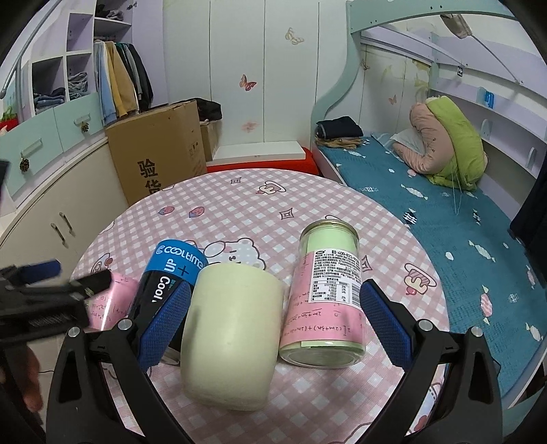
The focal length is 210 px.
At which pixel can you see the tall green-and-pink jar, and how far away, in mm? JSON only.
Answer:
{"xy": [325, 301], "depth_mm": 141}

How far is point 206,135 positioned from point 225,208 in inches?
41.75

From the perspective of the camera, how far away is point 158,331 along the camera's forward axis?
71 millimetres

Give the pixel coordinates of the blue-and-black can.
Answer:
(170, 277)

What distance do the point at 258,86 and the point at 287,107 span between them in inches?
10.73

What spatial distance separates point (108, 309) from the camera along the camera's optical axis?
0.140 meters

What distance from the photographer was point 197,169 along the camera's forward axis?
1069 millimetres

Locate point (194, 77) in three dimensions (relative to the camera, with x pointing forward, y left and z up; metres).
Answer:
(1.201, 0.580, 1.062)

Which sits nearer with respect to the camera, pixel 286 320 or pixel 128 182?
pixel 286 320

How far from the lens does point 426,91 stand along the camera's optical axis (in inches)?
50.30

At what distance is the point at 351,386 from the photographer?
0.440 feet

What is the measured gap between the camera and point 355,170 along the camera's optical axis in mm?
1102

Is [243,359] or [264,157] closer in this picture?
[243,359]

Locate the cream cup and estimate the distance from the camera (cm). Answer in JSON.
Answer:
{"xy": [232, 337], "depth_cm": 11.7}

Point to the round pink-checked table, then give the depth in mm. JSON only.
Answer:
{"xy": [307, 212], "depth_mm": 335}

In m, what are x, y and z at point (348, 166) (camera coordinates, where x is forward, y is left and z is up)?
(1.127, -0.430, 0.316)

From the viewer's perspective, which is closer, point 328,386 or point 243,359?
point 243,359

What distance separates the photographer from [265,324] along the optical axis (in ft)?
0.435

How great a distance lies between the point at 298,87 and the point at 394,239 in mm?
1479

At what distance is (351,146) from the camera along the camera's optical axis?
136.3 cm

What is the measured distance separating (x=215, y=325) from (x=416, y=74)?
2.168m
